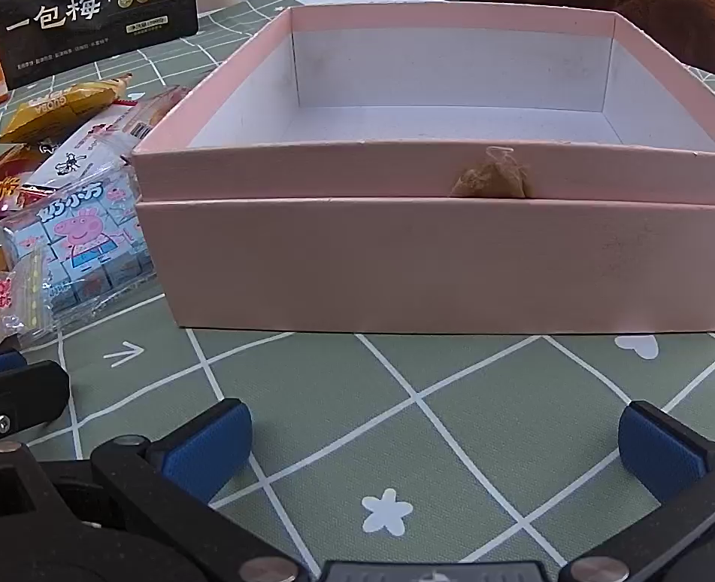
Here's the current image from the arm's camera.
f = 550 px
dist the snack packets @ (72,231) to the open box @ (456,248) (meters)? Roughly is fine. Just the number. -> 0.16
Is the distance from the camera to the open box @ (456,248) smaller than the distance from the camera to the snack packets @ (72,231)? Return a boolean. -> True
At what distance from the camera does the spot at pixel (525,320) appear (meters)? Roughly is fine. Just the number. -> 0.17
Camera-to-table @ (501,412) range (meters)? Roughly is fine. Just the number. -> 0.16
Does the camera see the spot at pixel (450,117) from a shorter distance than the spot at pixel (579,254)? Return a boolean. -> False
How far does the spot at pixel (137,422) lie from the point of view of this shot (meters)? Roughly is fine. Just the number. -> 0.16
what is distance of the spot at pixel (34,342) to the camera
Give it in meters. Roughly is fine. Just the number. -> 0.19
